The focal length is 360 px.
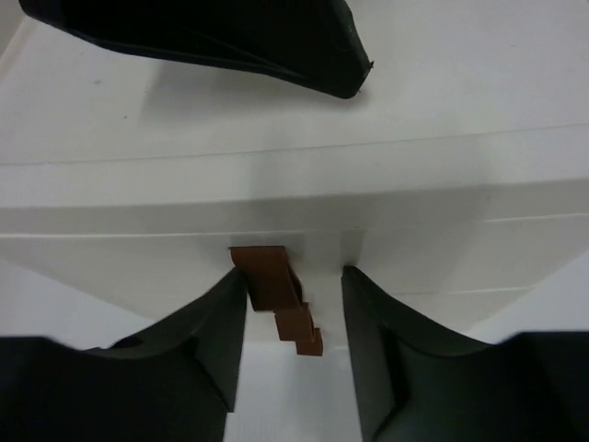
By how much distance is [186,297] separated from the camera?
194 mm

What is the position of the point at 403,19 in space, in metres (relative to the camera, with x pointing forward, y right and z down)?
(0.152, 0.043, -0.087)

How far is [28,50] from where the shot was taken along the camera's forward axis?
161 millimetres

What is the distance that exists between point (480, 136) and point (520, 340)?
0.08m

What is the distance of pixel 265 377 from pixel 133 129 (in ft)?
0.80

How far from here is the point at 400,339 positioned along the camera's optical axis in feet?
0.25

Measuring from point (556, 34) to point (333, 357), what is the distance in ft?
0.86

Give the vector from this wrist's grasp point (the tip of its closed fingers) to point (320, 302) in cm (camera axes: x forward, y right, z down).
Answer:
(3.4, 1.3, 1.7)

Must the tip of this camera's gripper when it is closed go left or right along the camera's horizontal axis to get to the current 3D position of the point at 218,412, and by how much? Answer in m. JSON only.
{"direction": "left", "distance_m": 0.019}

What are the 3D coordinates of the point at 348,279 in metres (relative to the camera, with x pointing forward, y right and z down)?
(0.134, 0.017, 0.020)

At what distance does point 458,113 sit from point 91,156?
131mm

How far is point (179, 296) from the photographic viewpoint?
0.19m

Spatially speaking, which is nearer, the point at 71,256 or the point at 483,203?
the point at 483,203

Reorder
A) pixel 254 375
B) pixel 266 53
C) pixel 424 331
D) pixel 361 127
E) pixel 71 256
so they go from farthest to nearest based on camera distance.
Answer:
pixel 254 375, pixel 71 256, pixel 361 127, pixel 266 53, pixel 424 331

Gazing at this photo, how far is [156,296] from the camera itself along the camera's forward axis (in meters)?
0.20

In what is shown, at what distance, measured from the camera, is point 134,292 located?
0.19 m

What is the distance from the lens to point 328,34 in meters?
0.10

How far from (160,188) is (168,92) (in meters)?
0.05

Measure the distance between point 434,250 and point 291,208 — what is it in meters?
0.06

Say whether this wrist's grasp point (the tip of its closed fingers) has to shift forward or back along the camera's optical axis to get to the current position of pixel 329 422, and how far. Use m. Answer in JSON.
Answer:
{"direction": "forward", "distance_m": 0.137}

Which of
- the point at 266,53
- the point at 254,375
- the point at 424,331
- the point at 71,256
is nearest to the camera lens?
the point at 424,331

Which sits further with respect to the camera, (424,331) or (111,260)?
(111,260)

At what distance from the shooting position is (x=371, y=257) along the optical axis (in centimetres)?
13.7

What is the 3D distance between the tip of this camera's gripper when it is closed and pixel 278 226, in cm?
4.2

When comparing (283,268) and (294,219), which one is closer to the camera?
(294,219)

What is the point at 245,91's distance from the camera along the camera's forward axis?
0.437 ft

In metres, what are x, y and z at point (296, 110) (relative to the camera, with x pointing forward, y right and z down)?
(0.127, -0.002, -0.040)
